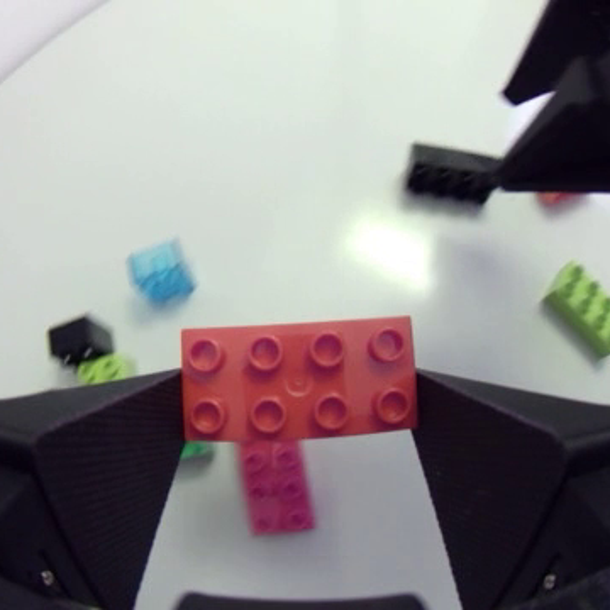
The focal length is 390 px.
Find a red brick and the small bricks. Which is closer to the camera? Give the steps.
Red brick: at (300, 377), depth ≈ 10.9 cm
Small bricks: at (161, 270), depth ≈ 20.3 cm
Compare the depths: 10.9 < 20.3
Closer: red brick
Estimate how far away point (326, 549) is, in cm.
16.5
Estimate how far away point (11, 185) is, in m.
0.28
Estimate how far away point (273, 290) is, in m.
0.23
